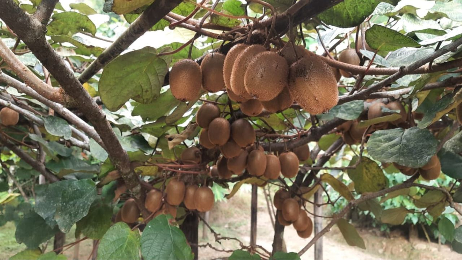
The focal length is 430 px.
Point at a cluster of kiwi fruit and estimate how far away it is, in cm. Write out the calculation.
Location: (260, 79)
Endpoints: (170, 73), (336, 82)
Span in pixels = √((336 - 170)² + (82 - 73)²) = 166 px
True span ≈ 19.0 cm
Depth = focal length · true span / span in pixels = 430 · 19.0 / 166 = 49.2 cm
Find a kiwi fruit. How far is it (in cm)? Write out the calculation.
Location: (313, 85)
Endpoints: (300, 59), (325, 111)
Span in pixels = √((325 - 300)² + (111 - 59)²) = 58 px
True span ≈ 6.3 cm
Depth = focal length · true span / span in pixels = 430 · 6.3 / 58 = 46.7 cm
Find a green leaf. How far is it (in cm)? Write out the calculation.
Location: (133, 78)
Endpoints: (100, 96), (164, 60)
Span in pixels = √((164 - 100)² + (96 - 60)²) = 73 px
True span ≈ 10.2 cm
Depth = focal length · true span / span in pixels = 430 · 10.2 / 73 = 60.1 cm
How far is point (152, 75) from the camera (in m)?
0.612
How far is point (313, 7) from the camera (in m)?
0.477
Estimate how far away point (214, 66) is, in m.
0.566
